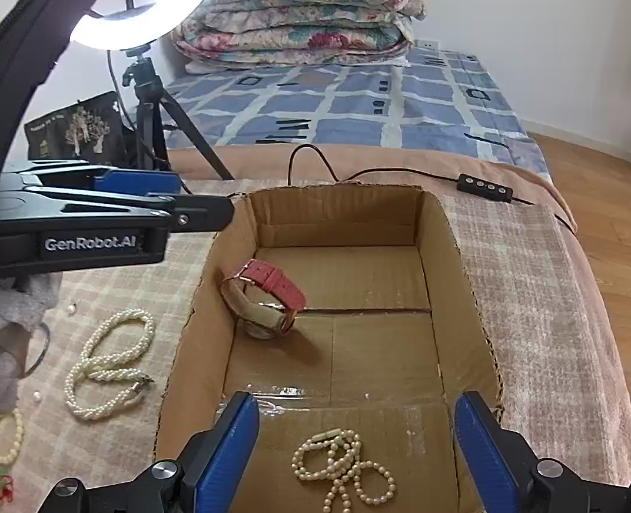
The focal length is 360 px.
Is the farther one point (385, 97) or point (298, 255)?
point (385, 97)

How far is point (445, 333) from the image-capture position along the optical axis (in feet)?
0.770

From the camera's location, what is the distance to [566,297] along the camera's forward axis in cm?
26.6

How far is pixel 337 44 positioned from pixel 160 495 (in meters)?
1.072

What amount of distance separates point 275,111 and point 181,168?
0.867 feet

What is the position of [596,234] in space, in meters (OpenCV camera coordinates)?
(0.803, -0.094, 0.819)

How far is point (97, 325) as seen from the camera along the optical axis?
0.960 ft

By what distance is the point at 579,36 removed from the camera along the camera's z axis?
38.20 inches

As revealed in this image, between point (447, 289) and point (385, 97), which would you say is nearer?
point (447, 289)

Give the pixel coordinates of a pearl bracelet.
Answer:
(345,472)

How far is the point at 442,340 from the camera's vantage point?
23.5 centimetres

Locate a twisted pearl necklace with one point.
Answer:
(108, 364)

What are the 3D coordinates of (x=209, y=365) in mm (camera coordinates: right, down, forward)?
(-70, 69, 221)

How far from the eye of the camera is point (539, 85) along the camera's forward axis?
1187 millimetres

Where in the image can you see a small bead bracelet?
[5,435]

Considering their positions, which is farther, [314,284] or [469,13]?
[469,13]

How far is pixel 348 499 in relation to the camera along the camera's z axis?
16.8cm

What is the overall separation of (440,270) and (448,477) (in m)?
0.147

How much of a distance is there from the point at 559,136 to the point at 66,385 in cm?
178.4

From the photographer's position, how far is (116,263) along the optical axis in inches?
4.52

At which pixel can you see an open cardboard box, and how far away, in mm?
[441, 289], 251 mm

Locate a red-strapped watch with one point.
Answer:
(269, 298)
